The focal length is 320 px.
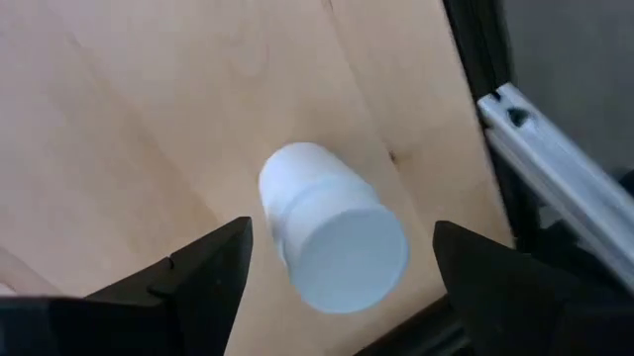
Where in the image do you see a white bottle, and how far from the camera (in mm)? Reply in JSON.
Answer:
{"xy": [332, 237], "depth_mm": 98}

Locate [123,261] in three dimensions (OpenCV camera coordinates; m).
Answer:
(-0.102, 0.042, 0.166)

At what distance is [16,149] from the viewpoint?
0.137m

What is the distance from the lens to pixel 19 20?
0.407 feet

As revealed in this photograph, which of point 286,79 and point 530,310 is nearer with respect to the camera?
point 530,310

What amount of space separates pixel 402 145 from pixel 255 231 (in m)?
0.100

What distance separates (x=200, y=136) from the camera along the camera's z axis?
158 mm

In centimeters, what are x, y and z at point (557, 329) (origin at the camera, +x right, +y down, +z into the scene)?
(4.6, 2.9, 6.1)

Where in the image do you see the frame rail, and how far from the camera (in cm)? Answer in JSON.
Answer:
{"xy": [555, 157], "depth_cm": 17.2}

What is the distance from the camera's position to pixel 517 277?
71 millimetres

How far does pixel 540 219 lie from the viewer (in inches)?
9.03

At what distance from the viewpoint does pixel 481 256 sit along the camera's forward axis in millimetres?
83

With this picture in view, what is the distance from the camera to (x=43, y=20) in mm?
126

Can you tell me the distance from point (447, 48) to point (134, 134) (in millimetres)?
170

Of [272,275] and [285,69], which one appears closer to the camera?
[285,69]

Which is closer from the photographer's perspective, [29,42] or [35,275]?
[29,42]

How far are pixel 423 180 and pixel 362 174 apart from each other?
0.143 feet

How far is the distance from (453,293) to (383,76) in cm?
11.9

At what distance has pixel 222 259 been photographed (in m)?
0.081
